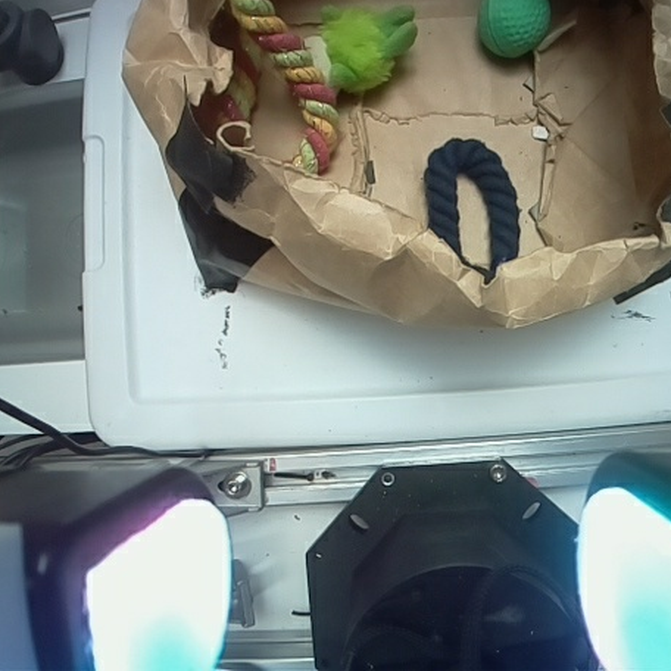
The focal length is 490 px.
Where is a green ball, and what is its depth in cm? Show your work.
Location: (517, 9)
Edge pixels: (478, 16), (549, 16)
Size in pixels = 549 - 478 = 71 px
Physical size ≈ 3.9 cm
Depth = focal length · physical size / size in pixels = 490 · 3.9 / 71 = 26.9 cm
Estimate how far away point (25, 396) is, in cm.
29.1
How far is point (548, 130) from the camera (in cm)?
28.5
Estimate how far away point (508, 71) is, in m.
0.29
